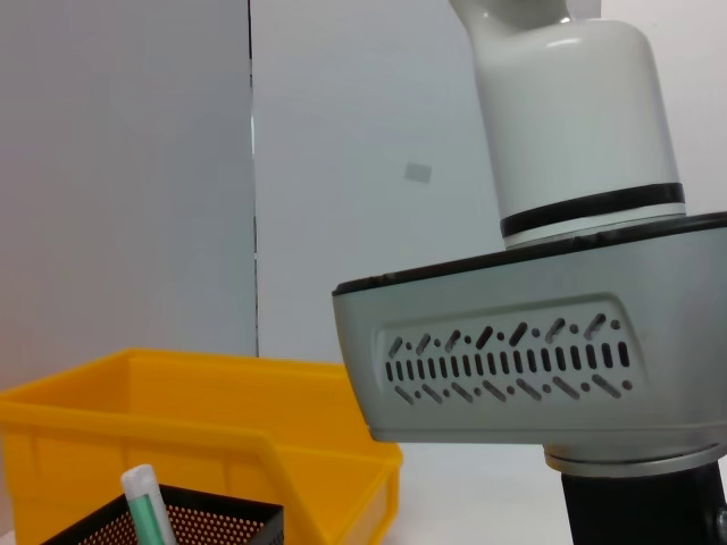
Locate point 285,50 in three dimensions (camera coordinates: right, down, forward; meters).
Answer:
(-0.085, -0.273, 0.839)

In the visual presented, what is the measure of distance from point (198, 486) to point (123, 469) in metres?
0.046

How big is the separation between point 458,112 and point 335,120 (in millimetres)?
146

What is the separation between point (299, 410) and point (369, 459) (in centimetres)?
5.9

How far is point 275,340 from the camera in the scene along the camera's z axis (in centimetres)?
87.5

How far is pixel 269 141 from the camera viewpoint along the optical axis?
852mm

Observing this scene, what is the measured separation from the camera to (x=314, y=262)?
33.74 inches

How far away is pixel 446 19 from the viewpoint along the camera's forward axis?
804 mm

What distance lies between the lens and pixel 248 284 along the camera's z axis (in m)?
0.849

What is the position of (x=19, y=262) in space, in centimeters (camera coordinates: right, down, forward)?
(-24.1, -1.0, 50.2)

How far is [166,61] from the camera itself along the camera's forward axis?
0.677 metres

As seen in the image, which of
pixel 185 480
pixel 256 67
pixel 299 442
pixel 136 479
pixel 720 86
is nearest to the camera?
pixel 136 479

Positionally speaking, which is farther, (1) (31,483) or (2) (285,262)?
(2) (285,262)

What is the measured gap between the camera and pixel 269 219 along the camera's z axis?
86.1 cm

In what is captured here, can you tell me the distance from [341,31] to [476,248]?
30.4 centimetres

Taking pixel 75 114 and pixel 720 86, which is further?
pixel 720 86

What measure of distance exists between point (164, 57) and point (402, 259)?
0.350 meters

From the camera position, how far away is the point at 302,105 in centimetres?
84.1

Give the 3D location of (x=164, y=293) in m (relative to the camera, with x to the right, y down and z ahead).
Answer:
(-0.187, 0.017, 0.676)

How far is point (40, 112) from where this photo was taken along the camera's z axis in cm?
52.0

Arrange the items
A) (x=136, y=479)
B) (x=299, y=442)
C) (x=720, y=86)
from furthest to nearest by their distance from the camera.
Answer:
1. (x=720, y=86)
2. (x=299, y=442)
3. (x=136, y=479)

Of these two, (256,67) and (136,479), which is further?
(256,67)

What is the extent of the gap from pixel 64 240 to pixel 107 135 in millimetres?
104
